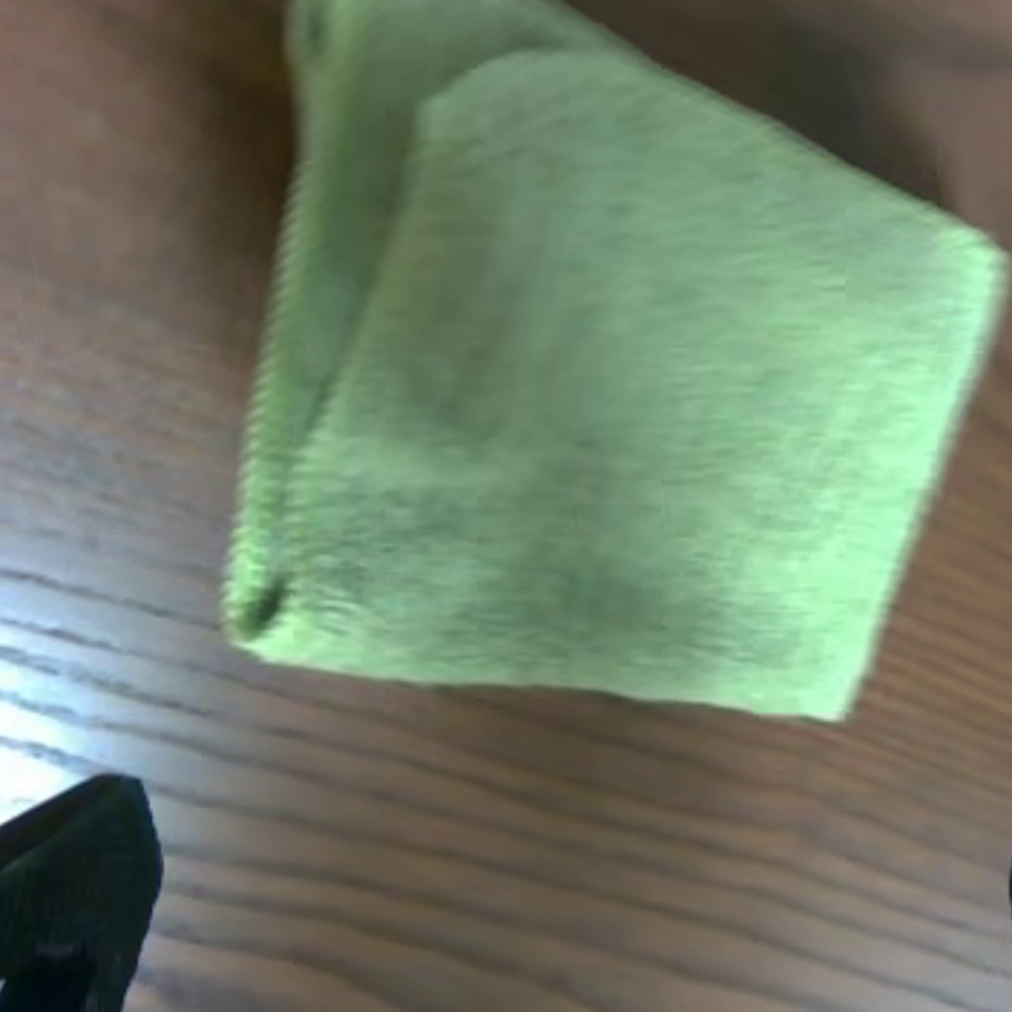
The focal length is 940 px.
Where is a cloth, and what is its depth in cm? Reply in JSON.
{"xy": [631, 326], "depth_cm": 17.5}
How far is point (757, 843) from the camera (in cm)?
26.4
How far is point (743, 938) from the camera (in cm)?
27.0
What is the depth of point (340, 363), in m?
0.155
